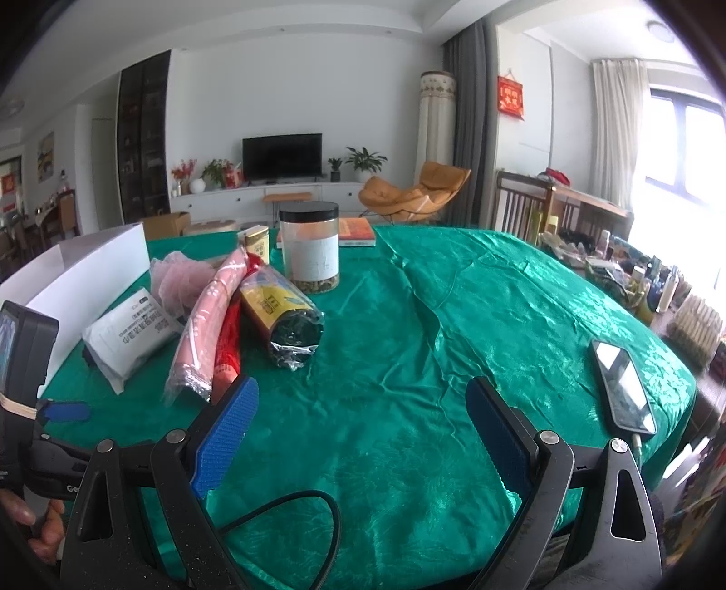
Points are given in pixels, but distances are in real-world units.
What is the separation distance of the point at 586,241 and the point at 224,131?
319.3cm

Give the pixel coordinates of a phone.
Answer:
(622, 386)

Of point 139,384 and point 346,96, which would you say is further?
point 346,96

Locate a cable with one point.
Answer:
[336, 528]

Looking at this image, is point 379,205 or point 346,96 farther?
point 346,96

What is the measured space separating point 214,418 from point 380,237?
56.5 centimetres

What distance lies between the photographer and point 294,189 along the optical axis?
2618 mm

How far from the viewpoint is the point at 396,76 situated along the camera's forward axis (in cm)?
224.7

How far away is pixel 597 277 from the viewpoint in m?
0.53

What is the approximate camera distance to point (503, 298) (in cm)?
37.3

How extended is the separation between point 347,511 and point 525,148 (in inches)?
113.82

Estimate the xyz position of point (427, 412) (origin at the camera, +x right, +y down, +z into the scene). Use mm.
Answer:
(55, 87, 204)

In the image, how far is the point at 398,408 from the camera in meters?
0.21

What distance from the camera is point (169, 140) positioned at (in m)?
2.15

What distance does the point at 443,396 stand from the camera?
219mm

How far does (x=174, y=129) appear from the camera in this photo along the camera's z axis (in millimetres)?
2117

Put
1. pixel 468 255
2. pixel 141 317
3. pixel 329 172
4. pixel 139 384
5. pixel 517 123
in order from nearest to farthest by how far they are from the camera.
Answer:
pixel 139 384 → pixel 141 317 → pixel 468 255 → pixel 517 123 → pixel 329 172

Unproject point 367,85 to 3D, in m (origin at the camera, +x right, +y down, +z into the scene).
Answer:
(0.089, -2.291, 2.284)

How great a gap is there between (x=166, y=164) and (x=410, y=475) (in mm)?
3435
